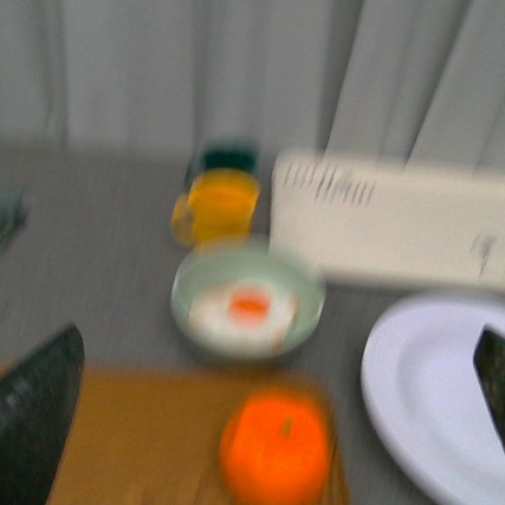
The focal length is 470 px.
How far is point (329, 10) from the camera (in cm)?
59.2
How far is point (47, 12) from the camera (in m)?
0.645
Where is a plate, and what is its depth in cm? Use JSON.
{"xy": [426, 406], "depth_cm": 39.4}
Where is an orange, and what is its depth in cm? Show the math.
Pixel: (273, 442)
Endpoints: (219, 452), (330, 452)
Size in the image = 330 - 219 = 111 px
Actual size ≈ 7.1 cm
Depth = focal length * actual size / size in the image = 470 * 7.1 / 111 = 30.1 cm
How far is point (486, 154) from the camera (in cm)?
68.8
